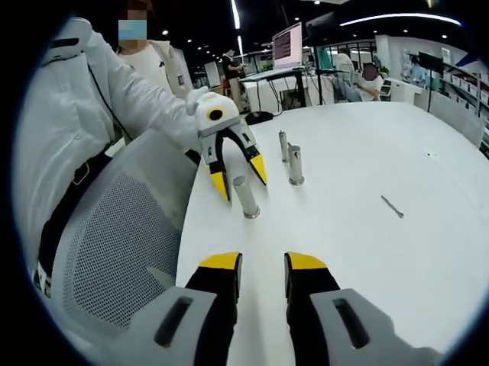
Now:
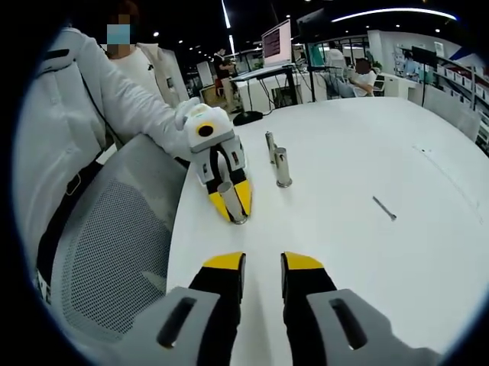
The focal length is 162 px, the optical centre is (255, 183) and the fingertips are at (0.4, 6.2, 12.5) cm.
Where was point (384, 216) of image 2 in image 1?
[392, 215]
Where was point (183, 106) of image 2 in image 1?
[194, 94]
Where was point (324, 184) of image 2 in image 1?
[334, 183]
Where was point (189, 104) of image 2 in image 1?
[200, 93]
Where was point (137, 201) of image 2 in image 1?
[145, 196]
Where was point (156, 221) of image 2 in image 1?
[163, 217]
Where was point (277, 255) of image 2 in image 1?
[281, 254]
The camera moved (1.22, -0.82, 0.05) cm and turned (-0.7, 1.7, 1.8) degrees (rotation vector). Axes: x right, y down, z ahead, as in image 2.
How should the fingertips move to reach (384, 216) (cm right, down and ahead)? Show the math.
In image 1: (392, 215)
Lens distortion: too large to triangulate
Estimated depth ≈ 17.0 cm
Right of the camera ≈ 18.2 cm
Down from the camera ≈ 4.6 cm
From the fingertips = (right, down, depth) - fingertips = (18.2, 4.6, 17.0) - (0.4, 6.2, 12.5) = (17.8, -1.6, 4.5) cm
Between the fingers? no
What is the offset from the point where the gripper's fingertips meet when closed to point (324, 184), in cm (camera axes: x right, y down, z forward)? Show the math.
In image 1: (334, 183)
Lens distortion: small
Without the rotation = (334, 183) rotated by (0.7, -1.7, -1.8) degrees = (328, 179)
Shift in y = 179 - 184 = -5 px, too small to triangulate
Estimated depth ≈ 24.7 cm
Right of the camera ≈ 11.2 cm
Down from the camera ≈ 0.1 cm
From the fingertips = (right, down, depth) - fingertips = (11.2, 0.1, 24.7) - (0.4, 6.2, 12.5) = (10.8, -6.1, 12.2) cm
Between the fingers? no
